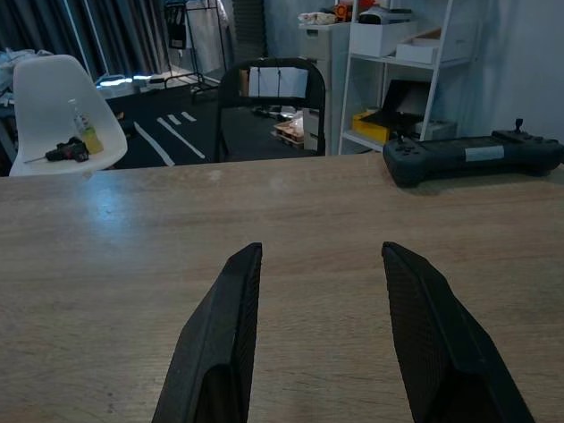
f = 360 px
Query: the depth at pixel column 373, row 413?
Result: 20.0 cm
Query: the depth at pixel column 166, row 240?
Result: 36.3 cm
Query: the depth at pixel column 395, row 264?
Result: 9.7 cm
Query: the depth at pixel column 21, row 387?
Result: 23.1 cm
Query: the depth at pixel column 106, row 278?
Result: 31.7 cm
